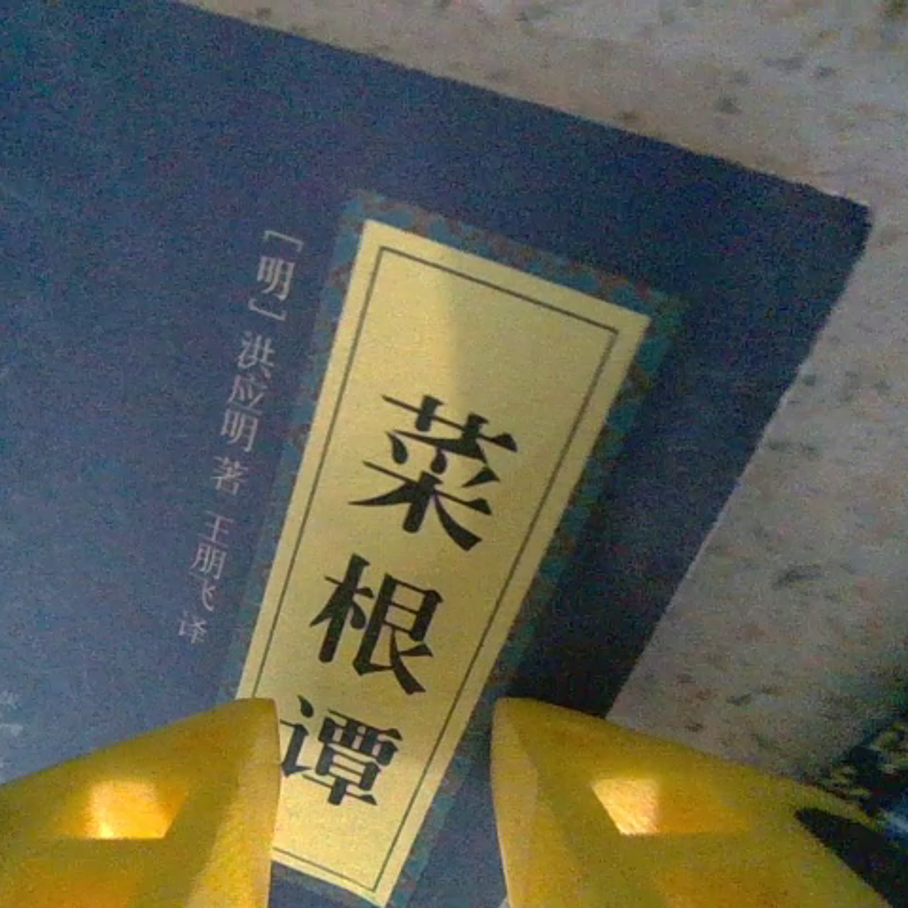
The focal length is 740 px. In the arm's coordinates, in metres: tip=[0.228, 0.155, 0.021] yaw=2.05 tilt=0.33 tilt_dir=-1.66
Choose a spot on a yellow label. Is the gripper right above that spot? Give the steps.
Yellow label: at (473, 379)
Going straight down, the gripper lands at: (391, 720)
Error right in the image ~ 0.010 m
Error up in the image ~ 0.045 m
Image right, in the arm's axes = (cos(yaw), sin(yaw)) = (cos(2.05), sin(2.05)) = (-0.461, 0.887)
Image up, in the arm's axes = (-sin(yaw), cos(yaw)) = (-0.887, -0.461)
Move = error right * image right + error up * image up = 0.010 * (-0.461, 0.887) + 0.045 * (-0.887, -0.461) = (-0.045, -0.012) m
Goal = tip + move = (0.228, 0.155) + (-0.045, -0.012) = (0.183, 0.143) m
Distance to move = sqrt((-0.045)**2 + (-0.012)**2) = 0.047 m
Lined up (within 0.02 m)? 0.047 >= 0.02, so no
